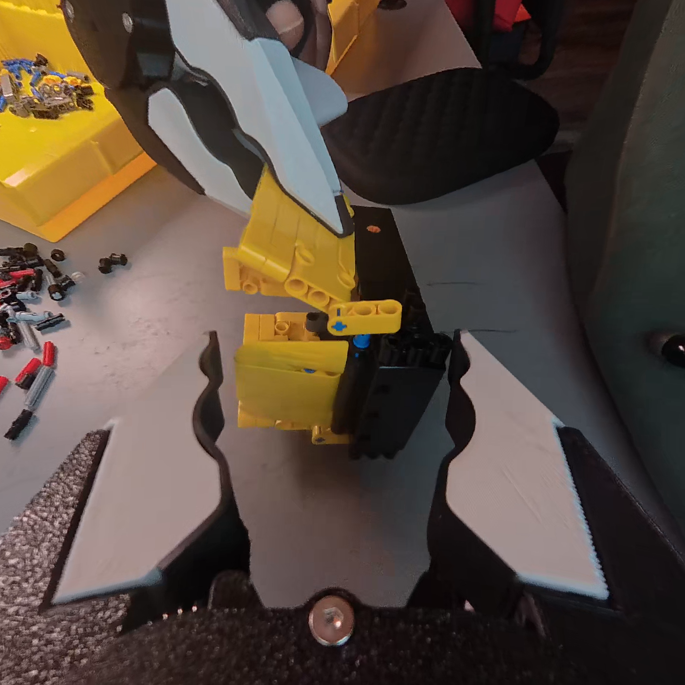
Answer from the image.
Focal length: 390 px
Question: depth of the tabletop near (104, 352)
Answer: 22.8cm

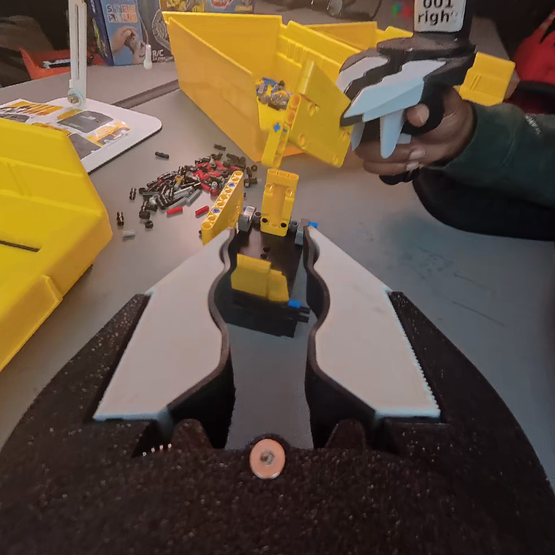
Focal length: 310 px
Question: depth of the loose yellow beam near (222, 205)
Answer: 20.7cm

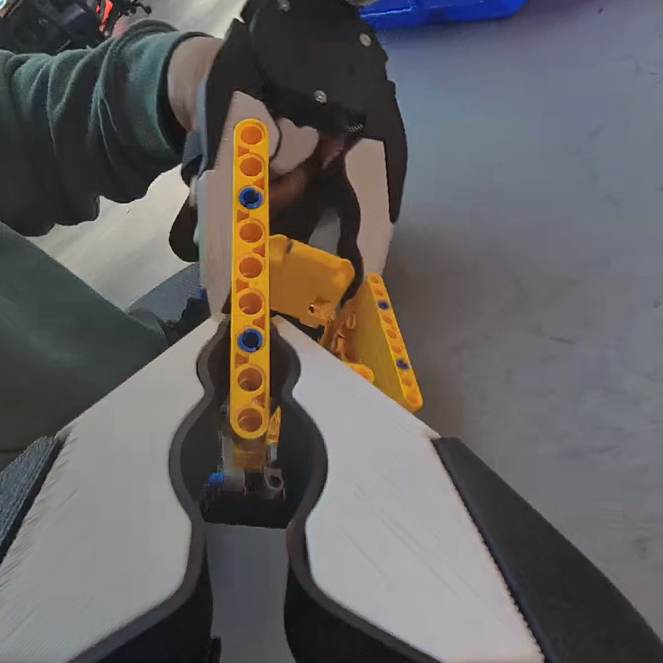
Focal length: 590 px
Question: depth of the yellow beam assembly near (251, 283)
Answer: 12.0cm

